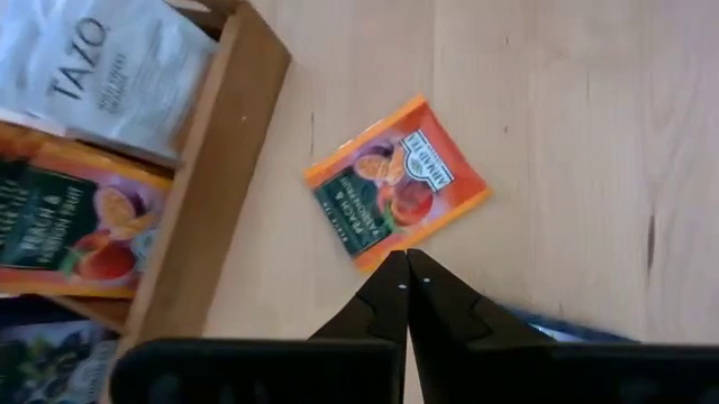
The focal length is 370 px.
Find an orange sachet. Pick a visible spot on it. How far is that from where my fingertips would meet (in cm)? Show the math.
Where the fingertips would meet: pixel (396, 269), depth ≈ 11.0 cm
Orange sachet: pixel (396, 184), depth ≈ 18.4 cm
Forward = object depth − fingertip depth = 18.4 − 11.0 = 7.4 cm
Right of the fingertips ≈ 0.7 cm
Down from the fingertips ≈ -3.0 cm
Total distance = √(forward² + right² + down²) = √(7.4² + 0.7² + (-3.0)²) = 8.0 cm
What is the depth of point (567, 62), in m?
0.178
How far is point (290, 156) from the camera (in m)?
0.202
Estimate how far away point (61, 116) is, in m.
0.145
